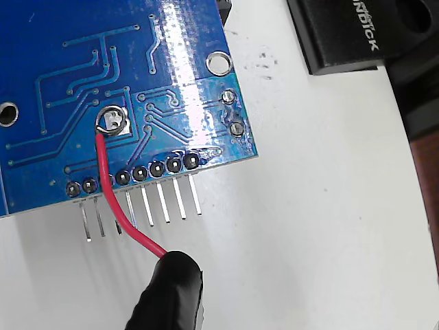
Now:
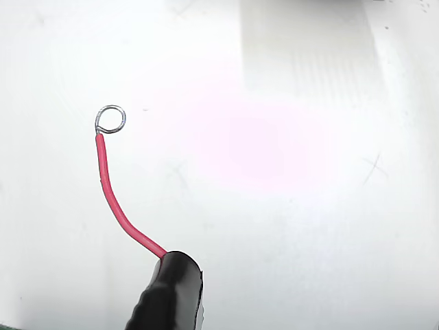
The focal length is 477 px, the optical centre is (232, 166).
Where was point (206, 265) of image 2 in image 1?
out of view
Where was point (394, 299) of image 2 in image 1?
out of view
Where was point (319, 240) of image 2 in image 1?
out of view
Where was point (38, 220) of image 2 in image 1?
out of view
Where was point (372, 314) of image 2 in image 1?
out of view
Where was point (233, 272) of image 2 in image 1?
out of view
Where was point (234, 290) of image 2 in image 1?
out of view
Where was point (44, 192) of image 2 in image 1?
out of view
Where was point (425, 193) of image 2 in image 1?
out of view
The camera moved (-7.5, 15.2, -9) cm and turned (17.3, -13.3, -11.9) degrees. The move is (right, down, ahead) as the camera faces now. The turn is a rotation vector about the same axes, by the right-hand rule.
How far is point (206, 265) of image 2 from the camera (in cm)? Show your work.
In image 1: out of view, so can't triangulate
Estimated depth ≈ 15.7 cm
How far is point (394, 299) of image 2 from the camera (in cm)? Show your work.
In image 1: out of view, so can't triangulate
Estimated depth ≈ 15.3 cm
